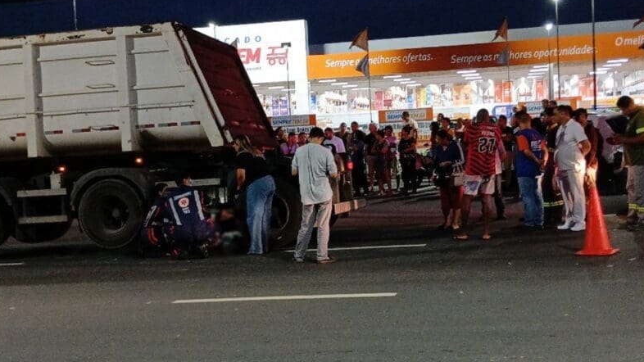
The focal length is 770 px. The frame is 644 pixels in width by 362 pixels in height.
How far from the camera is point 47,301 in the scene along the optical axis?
317 inches

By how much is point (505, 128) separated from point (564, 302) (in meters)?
9.75

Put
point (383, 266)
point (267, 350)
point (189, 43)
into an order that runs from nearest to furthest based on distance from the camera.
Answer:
point (267, 350), point (383, 266), point (189, 43)

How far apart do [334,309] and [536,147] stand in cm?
567

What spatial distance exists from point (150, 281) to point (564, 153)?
5838 mm

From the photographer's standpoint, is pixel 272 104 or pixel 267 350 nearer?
pixel 267 350

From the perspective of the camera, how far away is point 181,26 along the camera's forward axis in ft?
35.5

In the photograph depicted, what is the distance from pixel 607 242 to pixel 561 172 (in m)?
2.06

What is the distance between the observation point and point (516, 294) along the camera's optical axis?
7.20 metres

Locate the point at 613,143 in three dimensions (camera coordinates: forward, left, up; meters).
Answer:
(11.01, -4.15, 0.53)

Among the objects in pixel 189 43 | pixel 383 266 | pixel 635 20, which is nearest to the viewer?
pixel 383 266

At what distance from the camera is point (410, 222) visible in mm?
13503

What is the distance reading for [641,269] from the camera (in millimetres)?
8033

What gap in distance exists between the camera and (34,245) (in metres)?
13.3

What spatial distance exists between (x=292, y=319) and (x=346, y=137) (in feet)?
45.6

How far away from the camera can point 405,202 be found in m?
17.3

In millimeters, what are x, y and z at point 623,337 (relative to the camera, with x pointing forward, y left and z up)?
(5648, -2202, -1141)

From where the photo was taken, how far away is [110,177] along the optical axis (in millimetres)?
11144

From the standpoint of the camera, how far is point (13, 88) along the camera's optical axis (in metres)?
11.3

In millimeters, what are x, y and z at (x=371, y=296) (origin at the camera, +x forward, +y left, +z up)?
(7446, -478, -1111)

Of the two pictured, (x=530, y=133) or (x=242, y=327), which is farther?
(x=530, y=133)

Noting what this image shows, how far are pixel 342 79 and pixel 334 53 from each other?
1.56 m

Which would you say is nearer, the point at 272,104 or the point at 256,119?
the point at 256,119
